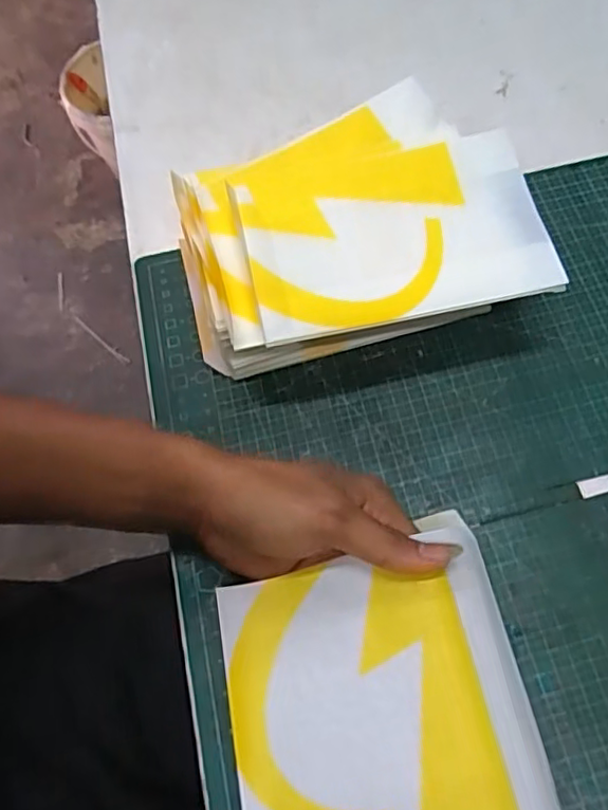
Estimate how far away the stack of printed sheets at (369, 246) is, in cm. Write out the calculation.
Endpoints: (186, 274), (524, 176)
True size ≈ 23.2 cm
Size in pixels = √((524 - 186)² + (274 - 176)²) = 352 px
Focal length ≈ 640 px
Depth = focal length · true size / size in pixels = 640 · 23.2 / 352 = 42.2 cm
